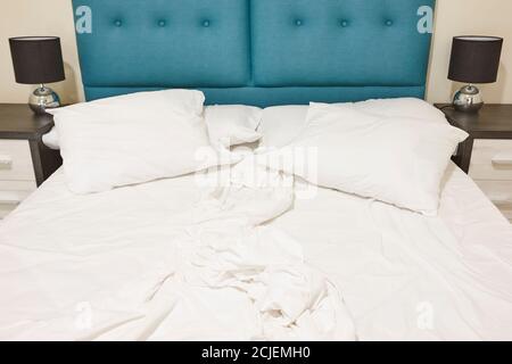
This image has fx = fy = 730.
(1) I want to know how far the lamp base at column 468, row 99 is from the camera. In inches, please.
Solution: The depth is 118.9in.
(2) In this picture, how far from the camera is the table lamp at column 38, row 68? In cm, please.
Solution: Close to 295.2cm.
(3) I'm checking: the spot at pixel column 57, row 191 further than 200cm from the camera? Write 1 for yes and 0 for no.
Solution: 1
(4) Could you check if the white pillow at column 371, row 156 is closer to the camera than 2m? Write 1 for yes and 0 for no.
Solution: 0
